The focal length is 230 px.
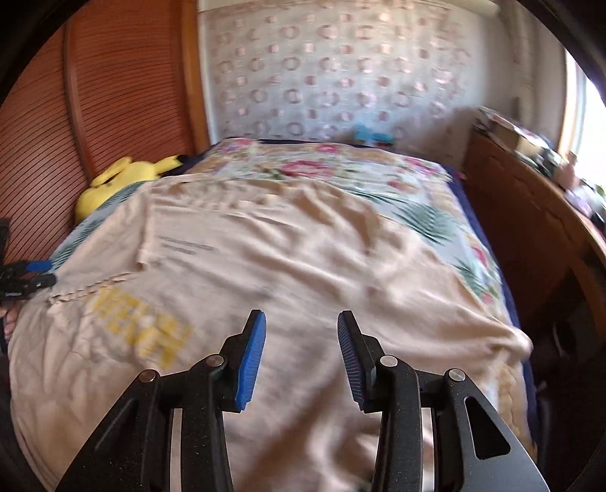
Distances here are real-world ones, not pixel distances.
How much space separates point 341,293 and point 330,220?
4.05 inches

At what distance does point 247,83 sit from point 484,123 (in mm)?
2062

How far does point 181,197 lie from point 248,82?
6.636 feet

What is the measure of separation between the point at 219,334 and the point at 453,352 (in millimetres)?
189

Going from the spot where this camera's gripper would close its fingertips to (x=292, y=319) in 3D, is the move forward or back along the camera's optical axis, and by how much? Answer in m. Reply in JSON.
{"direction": "forward", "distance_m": 0.050}

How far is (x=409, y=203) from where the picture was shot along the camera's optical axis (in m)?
0.309

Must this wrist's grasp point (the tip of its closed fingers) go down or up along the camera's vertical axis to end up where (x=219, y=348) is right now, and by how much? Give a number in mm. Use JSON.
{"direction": "down", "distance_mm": 31}

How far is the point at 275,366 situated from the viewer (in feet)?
0.494

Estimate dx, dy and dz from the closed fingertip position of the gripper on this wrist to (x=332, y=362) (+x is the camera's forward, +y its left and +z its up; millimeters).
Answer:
(24, -20, -36)

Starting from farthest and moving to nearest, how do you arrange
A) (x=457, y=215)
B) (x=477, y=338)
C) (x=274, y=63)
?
(x=274, y=63) > (x=457, y=215) > (x=477, y=338)

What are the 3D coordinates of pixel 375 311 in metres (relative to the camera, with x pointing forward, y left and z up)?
(0.185, -0.060, -0.044)

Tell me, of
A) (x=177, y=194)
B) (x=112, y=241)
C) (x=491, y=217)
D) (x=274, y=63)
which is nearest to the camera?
(x=112, y=241)

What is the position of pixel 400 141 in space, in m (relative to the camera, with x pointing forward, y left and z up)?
(1.719, -0.834, 1.000)

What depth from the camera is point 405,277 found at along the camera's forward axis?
21.0 centimetres

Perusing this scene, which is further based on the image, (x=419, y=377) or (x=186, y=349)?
(x=186, y=349)

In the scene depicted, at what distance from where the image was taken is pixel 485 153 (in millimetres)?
1239

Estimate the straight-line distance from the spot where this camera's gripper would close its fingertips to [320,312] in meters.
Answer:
0.057

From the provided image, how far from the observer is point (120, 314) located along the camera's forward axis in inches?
6.94

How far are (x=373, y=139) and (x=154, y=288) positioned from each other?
6.173 ft

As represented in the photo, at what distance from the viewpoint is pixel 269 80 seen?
5.321 feet

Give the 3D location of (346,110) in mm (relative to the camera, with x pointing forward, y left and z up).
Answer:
(1685, -368, 1252)

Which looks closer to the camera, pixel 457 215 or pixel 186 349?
pixel 186 349

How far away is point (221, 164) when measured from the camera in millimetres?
1118

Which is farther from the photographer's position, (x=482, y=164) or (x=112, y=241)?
(x=482, y=164)

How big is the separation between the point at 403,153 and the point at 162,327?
2117 millimetres

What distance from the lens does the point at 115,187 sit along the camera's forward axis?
0.613 m

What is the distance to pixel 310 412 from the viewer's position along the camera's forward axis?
127mm
